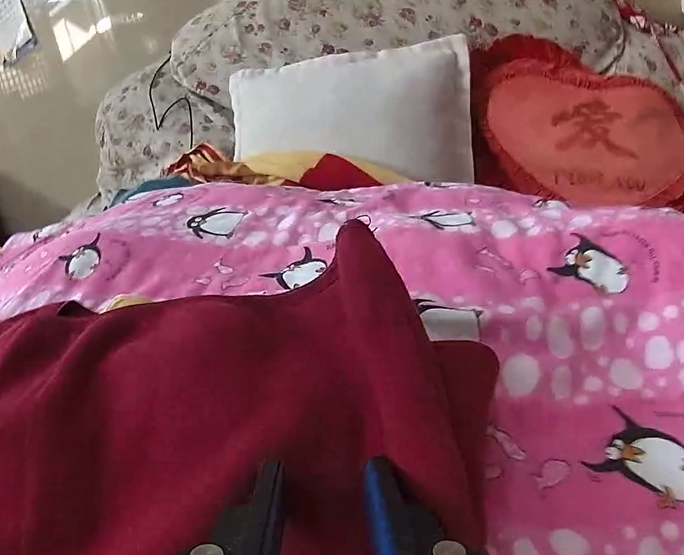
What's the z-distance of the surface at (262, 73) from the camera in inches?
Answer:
27.5
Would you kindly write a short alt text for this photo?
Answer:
A gripper reaches over a dark red garment lying on a pink bed cover, with cushions behind it.
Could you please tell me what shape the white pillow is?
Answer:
The white pillow is roughly rectangular.
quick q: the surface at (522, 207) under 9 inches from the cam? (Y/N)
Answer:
N.
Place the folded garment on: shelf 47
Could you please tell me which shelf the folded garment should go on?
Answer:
Shelf 47
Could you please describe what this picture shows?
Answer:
A gripper's two jaws are over a dark red garment spread on a pink penguin-patterned cover, with a white pillow and a red cushion against a floral headboard or backrest.
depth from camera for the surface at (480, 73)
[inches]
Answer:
25.0
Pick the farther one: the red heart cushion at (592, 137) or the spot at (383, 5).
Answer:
spot at (383, 5)
